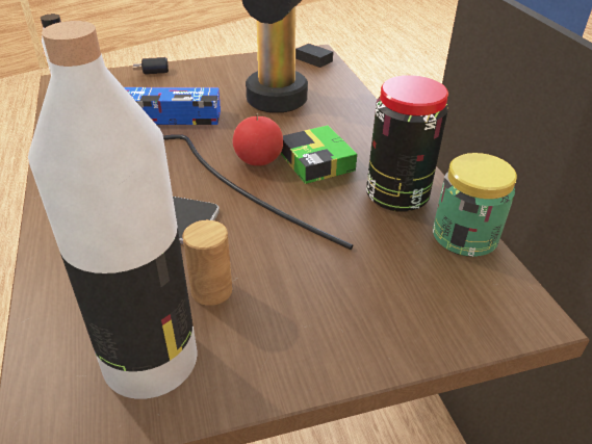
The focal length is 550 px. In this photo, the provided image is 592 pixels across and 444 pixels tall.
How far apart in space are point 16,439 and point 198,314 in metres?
0.190

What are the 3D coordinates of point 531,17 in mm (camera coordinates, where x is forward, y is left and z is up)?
(952, -400, 349)

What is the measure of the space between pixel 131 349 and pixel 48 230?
0.288 m

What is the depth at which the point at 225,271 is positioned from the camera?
0.552 meters

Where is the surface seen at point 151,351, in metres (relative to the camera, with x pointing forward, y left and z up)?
(0.450, 0.118, -0.106)

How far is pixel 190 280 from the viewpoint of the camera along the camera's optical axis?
55.8 centimetres

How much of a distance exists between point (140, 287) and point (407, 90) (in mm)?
378

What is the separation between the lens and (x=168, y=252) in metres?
0.410

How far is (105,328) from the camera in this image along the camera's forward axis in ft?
1.400

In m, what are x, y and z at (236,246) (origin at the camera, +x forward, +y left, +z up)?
(0.641, 0.069, -0.029)

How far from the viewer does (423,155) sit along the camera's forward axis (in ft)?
2.097

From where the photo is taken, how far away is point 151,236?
386 millimetres

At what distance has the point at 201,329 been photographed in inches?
21.53

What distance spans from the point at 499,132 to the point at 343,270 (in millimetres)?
632

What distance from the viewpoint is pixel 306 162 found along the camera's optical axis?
728mm

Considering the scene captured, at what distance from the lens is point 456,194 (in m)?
0.593

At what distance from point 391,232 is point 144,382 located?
0.336 m

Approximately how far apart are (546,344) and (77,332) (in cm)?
45.6
